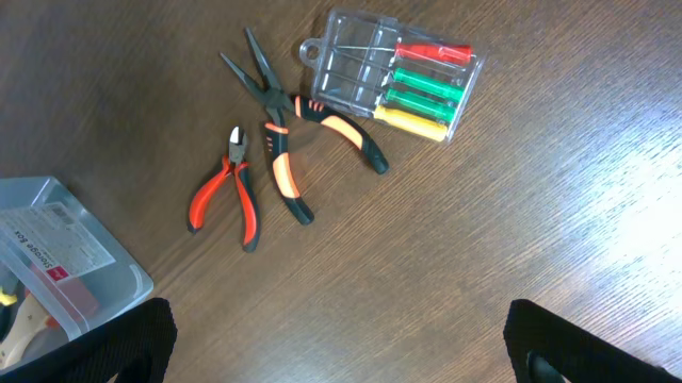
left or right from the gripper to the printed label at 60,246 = Left
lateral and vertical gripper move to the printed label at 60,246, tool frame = Left: 0.246m, then down: 0.099m
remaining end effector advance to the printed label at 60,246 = 0.181m
